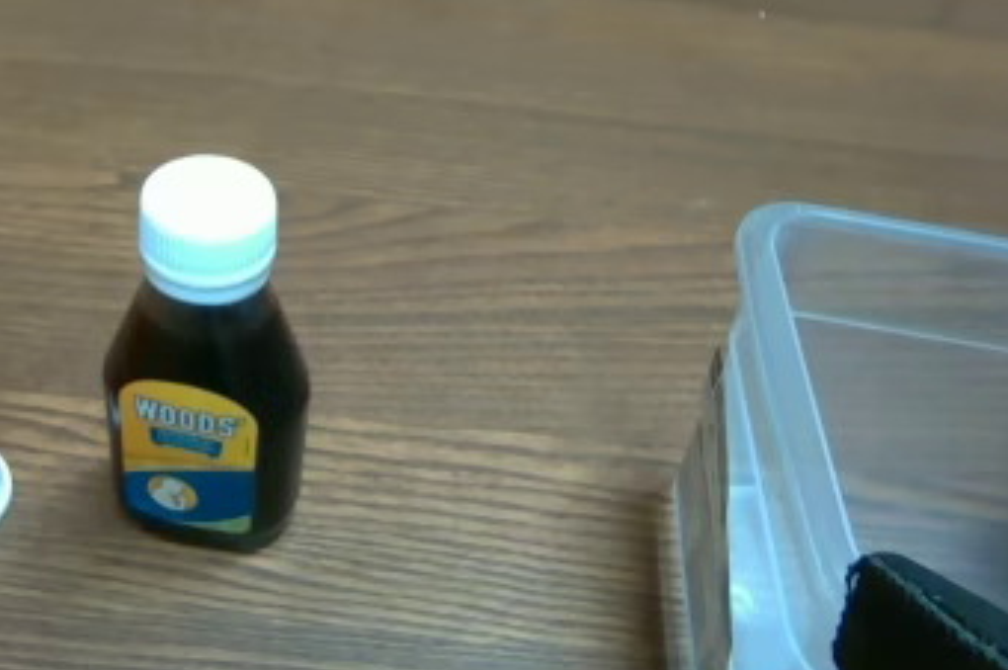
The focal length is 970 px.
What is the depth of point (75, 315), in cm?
33.1
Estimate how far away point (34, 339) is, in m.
0.320
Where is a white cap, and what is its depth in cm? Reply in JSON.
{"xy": [206, 191], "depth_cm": 20.8}
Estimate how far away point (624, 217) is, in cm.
41.2
